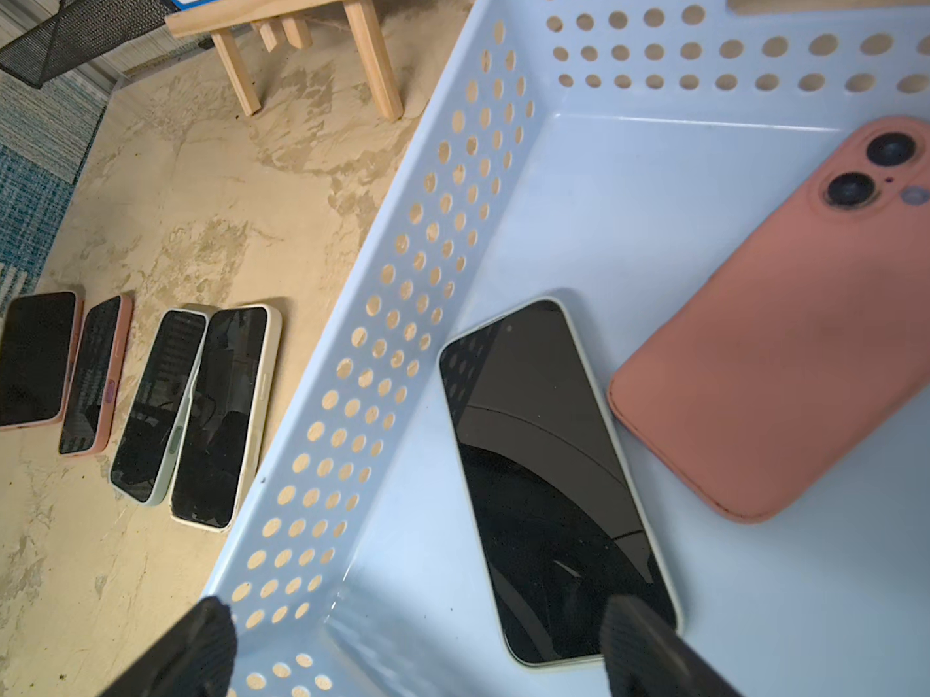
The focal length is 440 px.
### which direction should the robot hand go, and how much, to face the phone @ (902, 254) straight on
No need to be exact. Use a full sentence.
The gripper is lined up with the phone @ (902, 254) once it moves 0.18 metres right and 0.05 metres up.

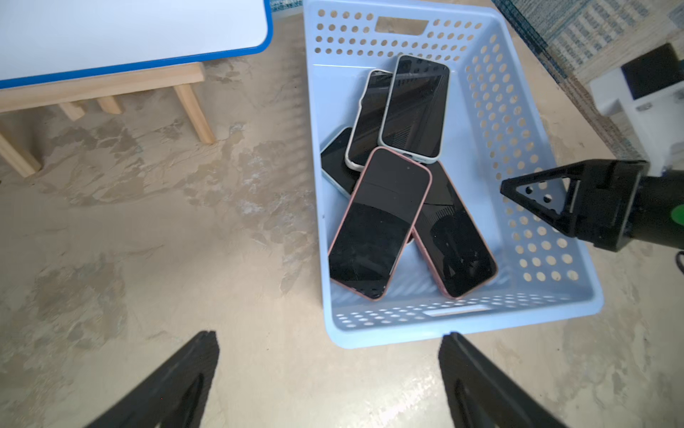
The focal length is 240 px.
### which direction should the robot hand go, and how much, to face the pink-cased phone @ (376, 149) straight on
No need to be exact. Use a full sentence.
The gripper is lined up with the pink-cased phone @ (376, 149) once it moves 0.05 metres right and 0.02 metres up.

